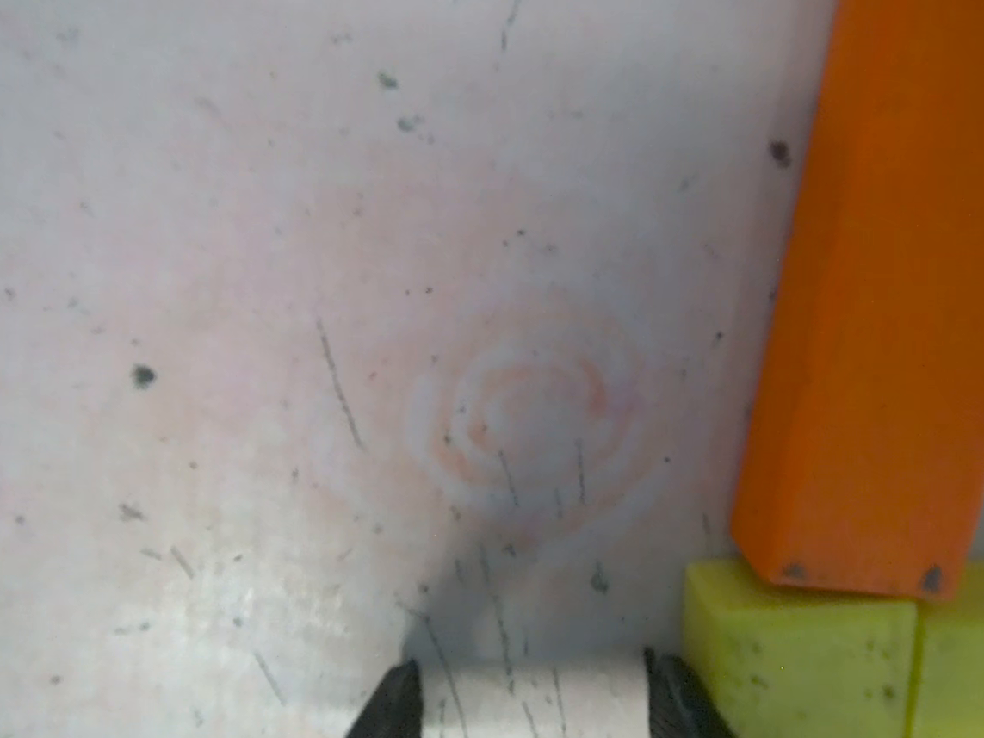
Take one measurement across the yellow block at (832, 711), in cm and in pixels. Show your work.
True size ≈ 2.9 cm
Endpoints: (712, 698), (904, 720)
Size in pixels = sqrt((904 - 712)^2 + (720 - 698)^2) = 193 px
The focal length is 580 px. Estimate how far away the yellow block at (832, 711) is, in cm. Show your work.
Distance = focal length * true size / size in pixels = 580 * 2.9 / 193 = 8.7 cm
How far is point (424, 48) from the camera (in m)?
0.078
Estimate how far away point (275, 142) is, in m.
0.079
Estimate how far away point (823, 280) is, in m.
0.075
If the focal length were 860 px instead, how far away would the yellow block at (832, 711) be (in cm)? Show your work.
Distance = focal length * true size / size in pixels = 860 * 2.9 / 193 = 12.9 cm
